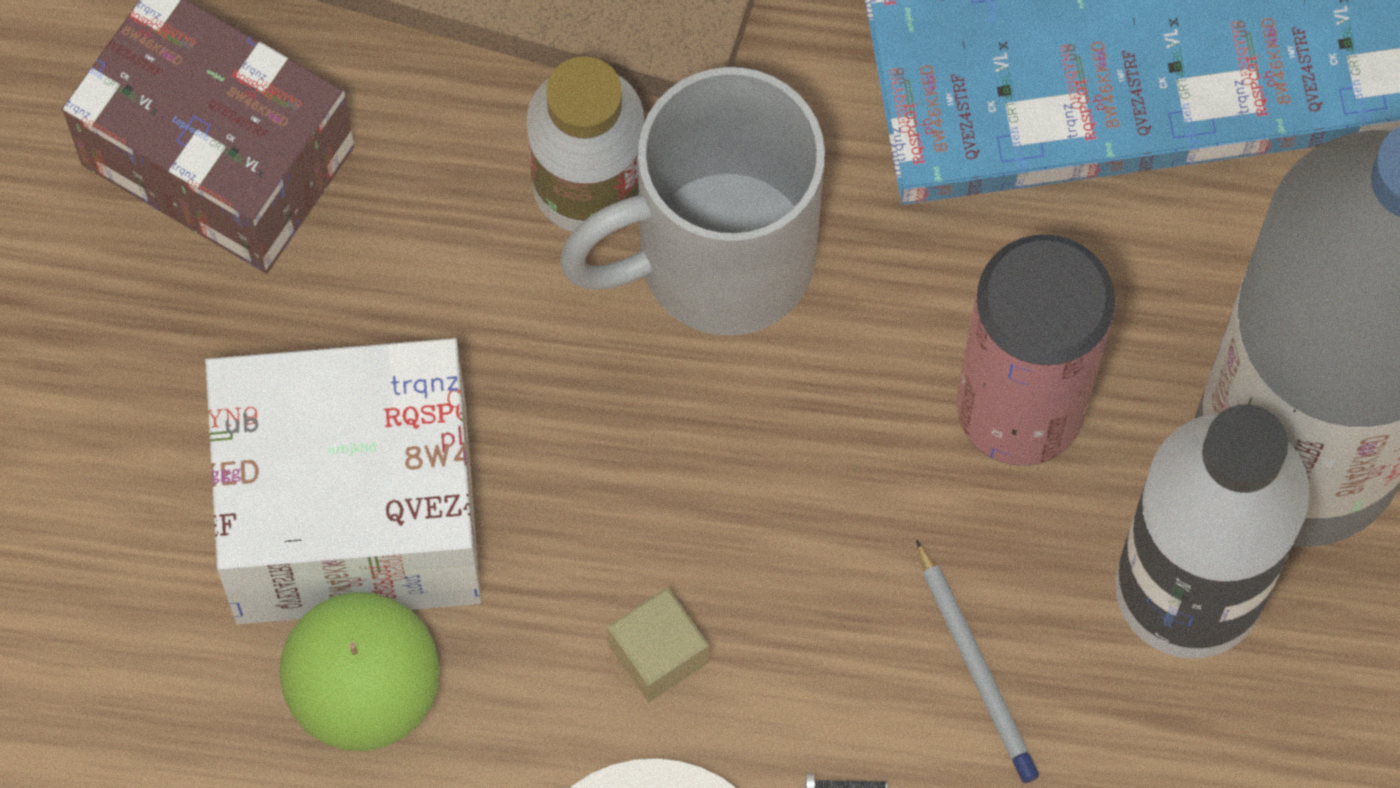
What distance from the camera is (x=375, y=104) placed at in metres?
1.844

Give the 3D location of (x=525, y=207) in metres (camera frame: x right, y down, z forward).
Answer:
(-0.073, -0.078, 1.830)

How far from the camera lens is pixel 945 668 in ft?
5.798

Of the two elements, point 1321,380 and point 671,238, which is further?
point 671,238

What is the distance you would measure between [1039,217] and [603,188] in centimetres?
18.7

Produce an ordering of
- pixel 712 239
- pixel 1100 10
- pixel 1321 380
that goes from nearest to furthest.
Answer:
pixel 1321 380 < pixel 712 239 < pixel 1100 10

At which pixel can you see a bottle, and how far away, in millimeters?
[1211,532], 1635 millimeters

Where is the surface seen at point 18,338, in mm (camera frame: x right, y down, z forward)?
(-281, -23, 1810)

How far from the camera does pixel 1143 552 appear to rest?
5.556 feet

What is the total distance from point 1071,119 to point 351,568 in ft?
1.181

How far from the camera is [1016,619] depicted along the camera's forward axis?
1.774 m

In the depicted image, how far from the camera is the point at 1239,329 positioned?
165.0 centimetres

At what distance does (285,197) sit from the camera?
1784 mm

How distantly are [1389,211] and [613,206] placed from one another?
13.60 inches

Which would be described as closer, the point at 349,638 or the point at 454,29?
the point at 349,638

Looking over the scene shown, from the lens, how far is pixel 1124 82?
1.829 metres

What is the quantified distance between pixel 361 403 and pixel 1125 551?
0.307m

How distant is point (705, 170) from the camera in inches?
71.77
